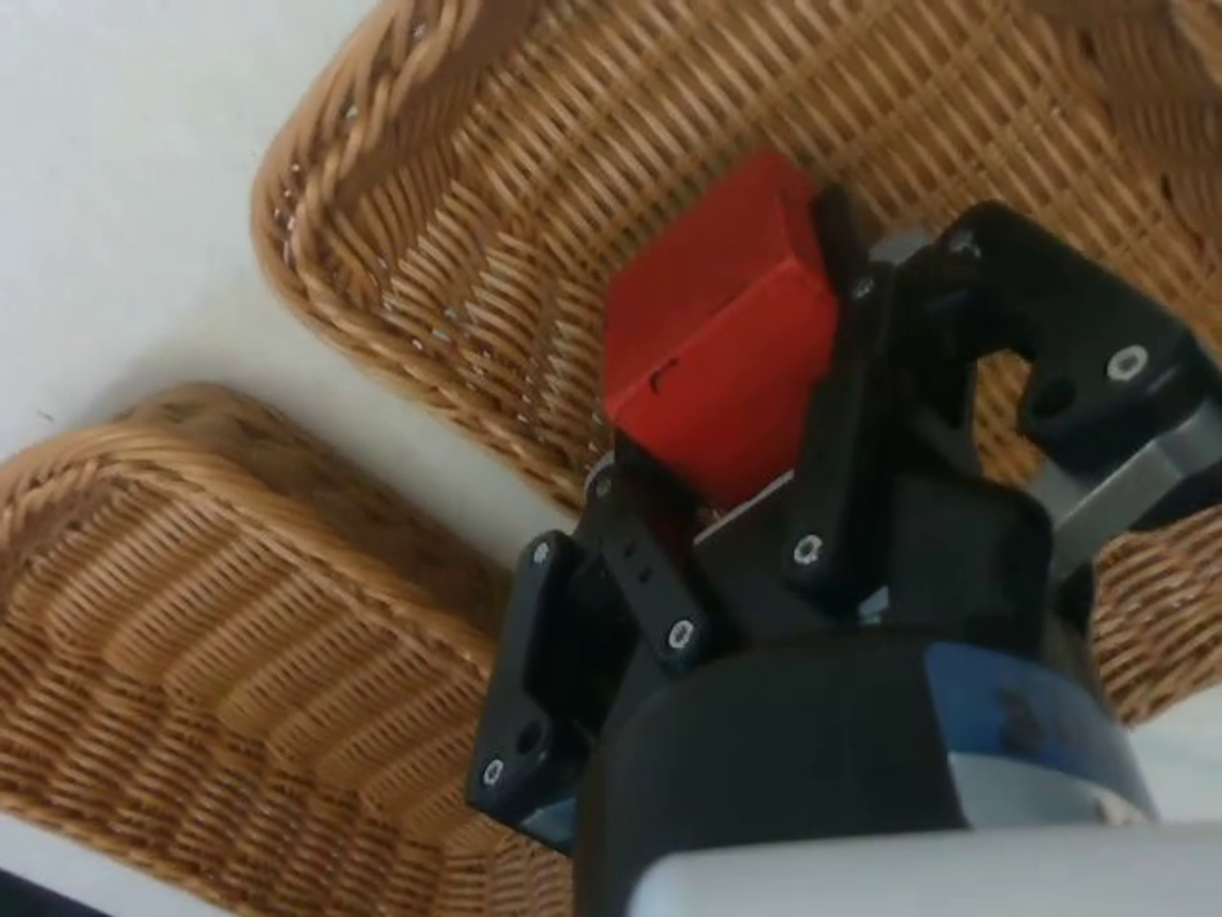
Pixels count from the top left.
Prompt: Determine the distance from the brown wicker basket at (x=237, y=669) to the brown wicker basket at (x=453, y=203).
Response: about 231 millimetres

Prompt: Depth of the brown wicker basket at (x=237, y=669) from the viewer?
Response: about 445 millimetres

